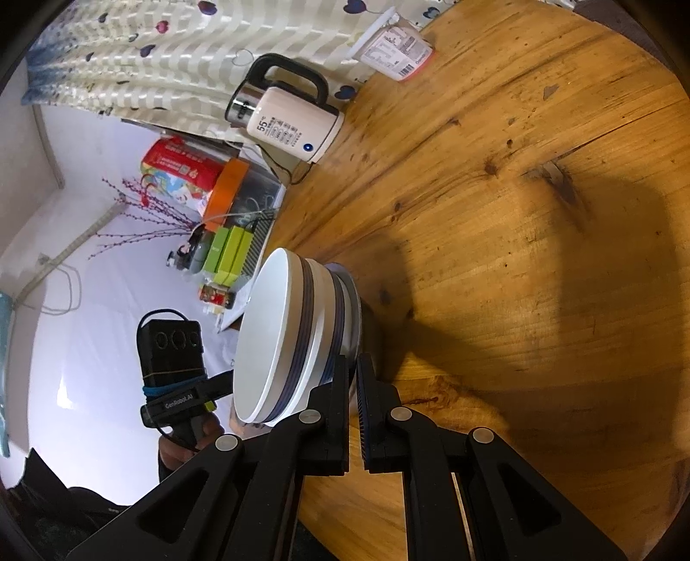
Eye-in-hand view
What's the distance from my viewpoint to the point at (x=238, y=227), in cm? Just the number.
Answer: 76.7
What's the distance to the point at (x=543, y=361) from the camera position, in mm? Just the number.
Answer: 83
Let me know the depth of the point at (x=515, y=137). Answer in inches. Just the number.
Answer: 4.6
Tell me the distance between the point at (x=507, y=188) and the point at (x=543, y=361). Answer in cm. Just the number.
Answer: 9.4
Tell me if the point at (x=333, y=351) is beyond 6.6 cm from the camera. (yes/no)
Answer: yes
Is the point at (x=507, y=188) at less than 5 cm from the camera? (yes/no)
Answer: no
